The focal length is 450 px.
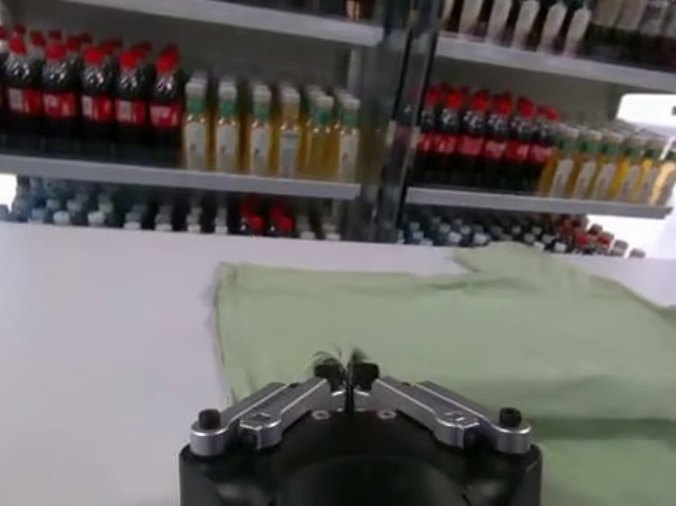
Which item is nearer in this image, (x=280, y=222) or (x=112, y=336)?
(x=112, y=336)

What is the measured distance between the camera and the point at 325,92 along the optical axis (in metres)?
1.149

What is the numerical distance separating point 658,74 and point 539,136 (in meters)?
0.358

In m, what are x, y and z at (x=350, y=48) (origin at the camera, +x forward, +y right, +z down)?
(1.305, 0.034, -0.588)

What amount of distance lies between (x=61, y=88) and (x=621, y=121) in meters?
1.638

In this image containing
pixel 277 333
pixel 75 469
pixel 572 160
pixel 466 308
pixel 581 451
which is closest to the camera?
pixel 75 469

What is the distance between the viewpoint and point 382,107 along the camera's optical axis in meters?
1.040

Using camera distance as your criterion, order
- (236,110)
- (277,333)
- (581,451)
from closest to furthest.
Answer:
(581,451) < (277,333) < (236,110)

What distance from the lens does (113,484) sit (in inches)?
10.22

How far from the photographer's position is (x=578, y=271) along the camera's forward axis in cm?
62.7

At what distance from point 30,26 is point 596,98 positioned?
1.732 meters

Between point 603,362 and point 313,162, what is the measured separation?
2.651 feet

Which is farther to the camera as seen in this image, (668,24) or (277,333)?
(668,24)

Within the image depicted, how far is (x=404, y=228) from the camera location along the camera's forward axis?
4.525ft

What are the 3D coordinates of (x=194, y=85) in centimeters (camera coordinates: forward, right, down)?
(98.3, -31.6, -36.7)

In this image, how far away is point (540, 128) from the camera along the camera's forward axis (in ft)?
3.971

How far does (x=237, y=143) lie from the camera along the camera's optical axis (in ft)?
3.427

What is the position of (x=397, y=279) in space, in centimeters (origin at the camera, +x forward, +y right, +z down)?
(53.3, 6.9, 3.1)

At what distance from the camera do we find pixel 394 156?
1.037 metres

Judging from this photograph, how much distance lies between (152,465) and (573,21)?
1.315 m

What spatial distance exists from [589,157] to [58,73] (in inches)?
52.05

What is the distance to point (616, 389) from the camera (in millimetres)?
407
